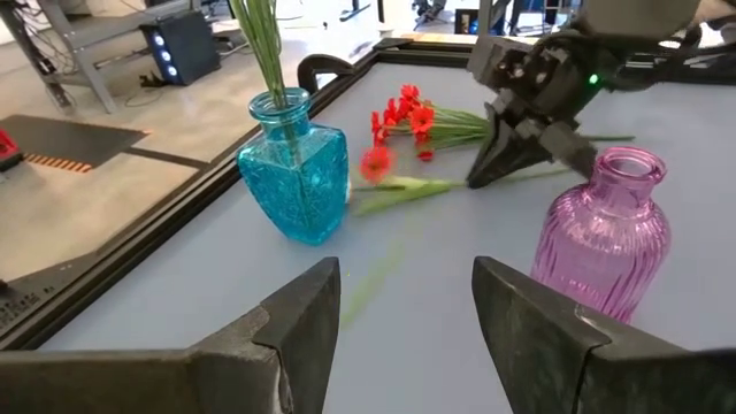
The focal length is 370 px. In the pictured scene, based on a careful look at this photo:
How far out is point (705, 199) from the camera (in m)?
0.337

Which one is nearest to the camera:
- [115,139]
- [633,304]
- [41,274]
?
[633,304]

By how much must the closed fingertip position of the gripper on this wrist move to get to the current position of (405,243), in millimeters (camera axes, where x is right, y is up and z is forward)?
(20, -10, 224)

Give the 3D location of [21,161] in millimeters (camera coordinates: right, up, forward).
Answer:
(-2186, 307, 2300)

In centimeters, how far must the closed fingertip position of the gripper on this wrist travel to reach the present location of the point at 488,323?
2.7

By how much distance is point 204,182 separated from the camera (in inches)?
16.17

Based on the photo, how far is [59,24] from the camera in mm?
2367

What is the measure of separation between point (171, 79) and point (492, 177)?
3345 millimetres

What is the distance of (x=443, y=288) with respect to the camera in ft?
0.964

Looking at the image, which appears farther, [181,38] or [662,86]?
[181,38]

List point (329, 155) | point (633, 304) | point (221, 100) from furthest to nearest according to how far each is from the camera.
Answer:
point (221, 100) > point (329, 155) > point (633, 304)

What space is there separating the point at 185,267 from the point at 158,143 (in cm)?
234.6

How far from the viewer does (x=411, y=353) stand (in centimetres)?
25.5

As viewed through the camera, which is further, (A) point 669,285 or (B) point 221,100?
(B) point 221,100

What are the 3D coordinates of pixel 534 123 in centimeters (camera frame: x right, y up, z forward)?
(13.8, 7.4, 31.5)

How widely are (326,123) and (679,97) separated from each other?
0.470 meters

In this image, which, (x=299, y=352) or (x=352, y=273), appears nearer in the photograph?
(x=299, y=352)

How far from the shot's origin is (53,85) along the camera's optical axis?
2.776m

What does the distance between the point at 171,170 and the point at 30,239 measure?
27.06 inches

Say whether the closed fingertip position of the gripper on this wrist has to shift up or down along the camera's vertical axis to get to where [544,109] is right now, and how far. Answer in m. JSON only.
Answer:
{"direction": "up", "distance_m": 0.102}

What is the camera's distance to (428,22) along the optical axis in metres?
3.464

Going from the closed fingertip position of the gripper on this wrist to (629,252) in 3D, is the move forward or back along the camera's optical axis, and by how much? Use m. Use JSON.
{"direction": "forward", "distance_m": 0.077}

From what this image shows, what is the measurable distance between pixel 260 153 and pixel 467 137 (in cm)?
26.3

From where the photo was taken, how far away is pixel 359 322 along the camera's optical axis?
0.278 meters

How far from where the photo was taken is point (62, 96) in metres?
2.841

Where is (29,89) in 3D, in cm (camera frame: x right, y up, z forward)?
(-300.8, 106.9, 324.1)

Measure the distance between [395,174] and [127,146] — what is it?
2.493 m
